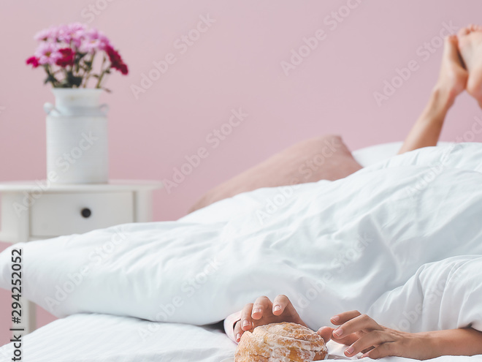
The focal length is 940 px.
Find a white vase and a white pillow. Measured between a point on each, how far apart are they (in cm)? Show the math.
White vase: pixel (77, 137), depth ≈ 225.1 cm
White pillow: pixel (376, 153), depth ≈ 239.6 cm
Offset in the image plane ≈ 71.9 cm
Depth offset = 239.6 − 225.1 = 14.5 cm
Total distance = √(offset in the image plane² + depth offset²) = √(71.9² + 14.5²) = 73.3 cm
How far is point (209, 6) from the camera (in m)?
2.668
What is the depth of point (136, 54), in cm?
267.5
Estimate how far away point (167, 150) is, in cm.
267.4
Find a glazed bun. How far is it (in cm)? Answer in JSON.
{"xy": [279, 347], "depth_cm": 138.7}
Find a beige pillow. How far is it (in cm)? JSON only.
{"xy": [290, 169], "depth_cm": 229.4}
